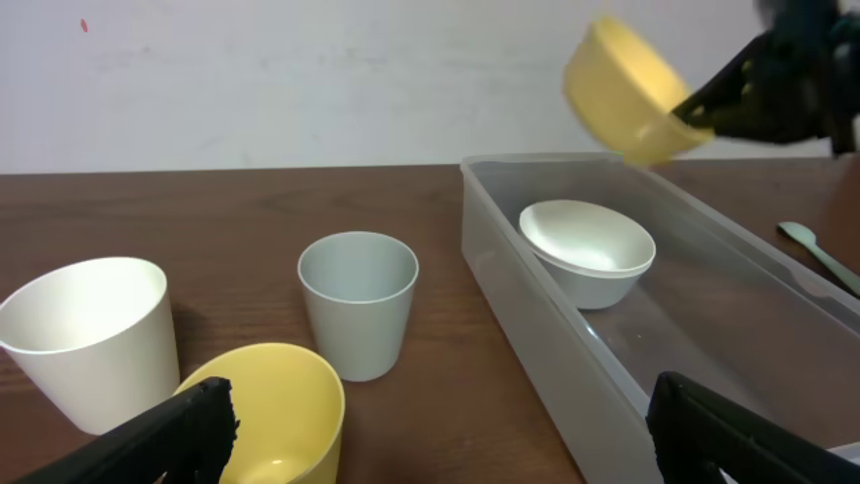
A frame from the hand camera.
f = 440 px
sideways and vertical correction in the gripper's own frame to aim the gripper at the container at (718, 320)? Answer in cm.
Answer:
The alignment correction needed for the container at (718, 320) in the gripper's own frame is 23 cm to the right and 14 cm down.
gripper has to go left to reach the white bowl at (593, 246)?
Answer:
No.
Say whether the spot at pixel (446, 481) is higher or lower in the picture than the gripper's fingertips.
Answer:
The spot at pixel (446, 481) is lower in the picture.
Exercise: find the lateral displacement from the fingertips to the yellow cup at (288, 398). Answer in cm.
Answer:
Maybe 8 cm to the left.
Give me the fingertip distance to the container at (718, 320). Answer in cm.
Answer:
Around 34 cm to the container at (718, 320).
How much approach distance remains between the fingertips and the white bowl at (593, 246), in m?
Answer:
Looks like 0.30 m.
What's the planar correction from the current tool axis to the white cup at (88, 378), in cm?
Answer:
To line the gripper up with the white cup at (88, 378) in its own frame, it should move 18 cm to the left and 9 cm down.
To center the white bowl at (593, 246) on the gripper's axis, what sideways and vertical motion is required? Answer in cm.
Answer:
Go 15 cm to the right and 12 cm down.
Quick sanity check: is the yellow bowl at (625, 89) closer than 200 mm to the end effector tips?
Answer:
No.
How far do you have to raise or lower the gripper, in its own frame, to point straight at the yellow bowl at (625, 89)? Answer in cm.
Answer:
You'd move 4 cm up.
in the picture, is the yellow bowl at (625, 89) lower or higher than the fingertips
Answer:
In the picture, the yellow bowl at (625, 89) appears higher than the fingertips.
